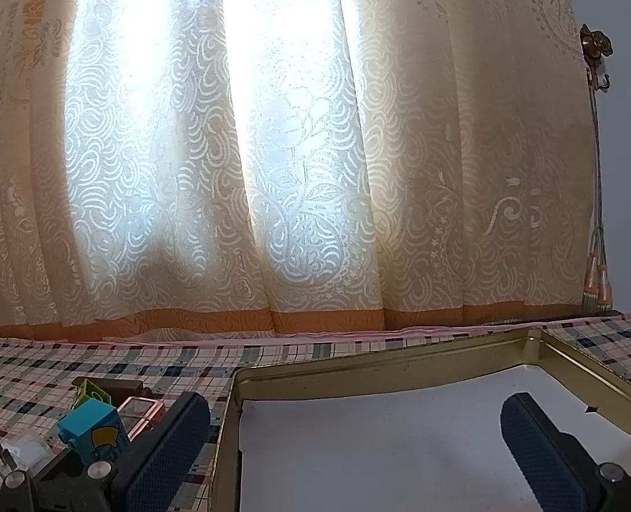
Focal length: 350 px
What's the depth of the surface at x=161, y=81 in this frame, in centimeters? Depth: 38.7 cm.
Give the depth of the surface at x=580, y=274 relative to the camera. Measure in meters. Maybe 0.408 m.
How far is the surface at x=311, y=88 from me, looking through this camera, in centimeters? Close to 36.8 cm.
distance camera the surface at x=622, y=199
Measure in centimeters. That's 43.3 cm.
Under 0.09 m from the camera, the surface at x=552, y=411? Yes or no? No.
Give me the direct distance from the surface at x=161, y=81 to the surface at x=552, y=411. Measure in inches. My estimate is 21.9 in.
